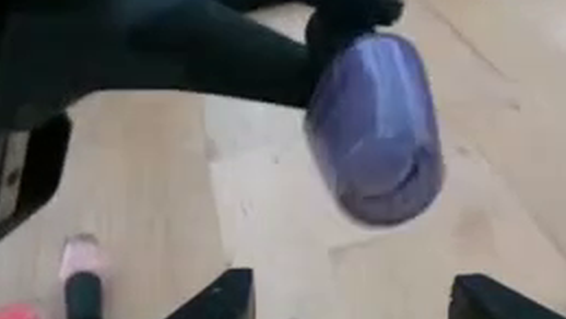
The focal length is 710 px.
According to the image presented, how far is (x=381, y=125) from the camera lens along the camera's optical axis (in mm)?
106

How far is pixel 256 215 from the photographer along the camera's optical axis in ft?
1.179

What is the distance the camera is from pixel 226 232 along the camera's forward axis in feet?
1.152

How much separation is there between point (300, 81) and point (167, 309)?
0.188m

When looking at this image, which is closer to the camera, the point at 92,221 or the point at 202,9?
the point at 202,9

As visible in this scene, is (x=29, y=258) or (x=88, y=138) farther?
(x=88, y=138)

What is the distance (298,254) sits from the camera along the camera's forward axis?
12.94 inches

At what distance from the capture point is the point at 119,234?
364mm

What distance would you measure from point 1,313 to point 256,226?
0.124 m

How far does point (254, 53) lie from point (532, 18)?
1.289 feet

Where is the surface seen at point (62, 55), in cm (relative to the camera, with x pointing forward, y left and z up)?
(14.8, 4.6, 2.2)

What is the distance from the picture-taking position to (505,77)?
1.420ft

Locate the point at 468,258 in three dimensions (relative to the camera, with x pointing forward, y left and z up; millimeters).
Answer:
(308, -81, -44)

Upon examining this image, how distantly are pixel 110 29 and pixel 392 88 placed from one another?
68 millimetres

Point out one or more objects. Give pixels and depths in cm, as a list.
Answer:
- dark cap (79, 287): 31.2 cm

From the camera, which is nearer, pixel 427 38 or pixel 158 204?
pixel 158 204

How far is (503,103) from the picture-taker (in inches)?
16.12

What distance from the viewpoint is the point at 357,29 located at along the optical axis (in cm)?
14.8
